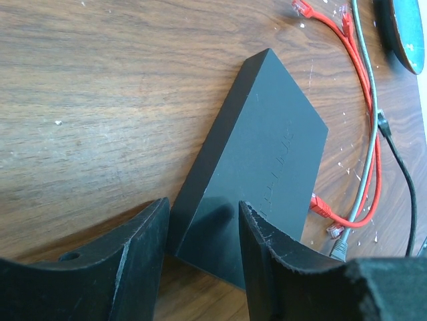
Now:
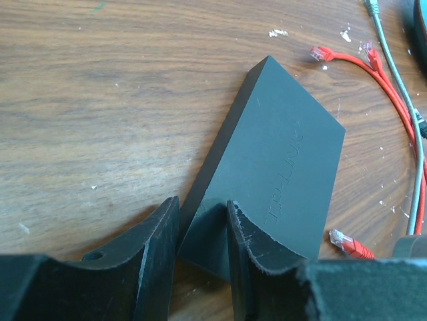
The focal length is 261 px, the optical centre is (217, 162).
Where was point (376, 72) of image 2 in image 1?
[346, 38]
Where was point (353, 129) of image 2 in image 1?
[322, 92]
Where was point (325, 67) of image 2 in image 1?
[302, 25]
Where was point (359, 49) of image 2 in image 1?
[334, 12]
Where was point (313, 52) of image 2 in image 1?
[295, 5]
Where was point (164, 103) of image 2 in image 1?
[139, 36]
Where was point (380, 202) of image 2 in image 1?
[338, 163]
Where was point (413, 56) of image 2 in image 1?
[377, 29]
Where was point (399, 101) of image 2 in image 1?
[363, 70]
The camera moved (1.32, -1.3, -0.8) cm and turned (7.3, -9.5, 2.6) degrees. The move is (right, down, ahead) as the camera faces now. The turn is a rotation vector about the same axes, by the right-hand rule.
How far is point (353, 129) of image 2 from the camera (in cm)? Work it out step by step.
Same point in image 1: (322, 92)
Lens distortion: small
Corrected for the turn = (322, 92) rotated by (-7.3, 9.5, -2.6) degrees = (370, 116)
Shift in x = 370 - 353 = 17 px
Pixels from centre = 370 - 217 = 153 px
Depth = (focal length * move right - pixels from centre * move ahead) / shift = (261 * 1.32 - 153 * (-0.8)) / 17 = (344.52 - (-122.4)) / 17 = 466.92 / 17 = 27.5 cm
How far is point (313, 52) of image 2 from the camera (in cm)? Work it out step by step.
Same point in image 1: (295, 5)
Lens distortion: small
Corrected for the turn = (295, 5) rotated by (-7.3, 9.5, -2.6) degrees = (331, 35)
Shift in x = 331 - 313 = 18 px
Pixels from centre = 331 - 217 = 114 px
Depth = (focal length * move right - pixels from centre * move ahead) / shift = (261 * 1.32 - 114 * (-0.8)) / 18 = (344.52 - (-91.2)) / 18 = 435.72 / 18 = 24.2 cm
